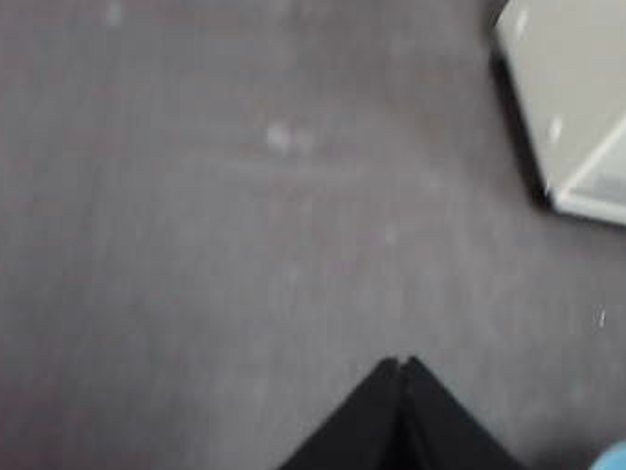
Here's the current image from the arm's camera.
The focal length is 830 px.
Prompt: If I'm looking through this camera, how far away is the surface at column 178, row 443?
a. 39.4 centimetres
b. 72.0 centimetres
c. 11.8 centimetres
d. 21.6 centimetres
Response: a

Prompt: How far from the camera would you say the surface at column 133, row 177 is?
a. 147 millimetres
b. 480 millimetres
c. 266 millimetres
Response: b

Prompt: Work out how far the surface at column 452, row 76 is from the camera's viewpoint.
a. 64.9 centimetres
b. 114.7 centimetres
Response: a

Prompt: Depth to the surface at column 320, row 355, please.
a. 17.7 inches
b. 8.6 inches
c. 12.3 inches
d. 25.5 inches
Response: a

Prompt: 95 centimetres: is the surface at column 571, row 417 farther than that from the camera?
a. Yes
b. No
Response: b

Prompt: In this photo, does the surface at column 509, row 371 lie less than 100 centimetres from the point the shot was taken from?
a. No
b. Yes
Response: b

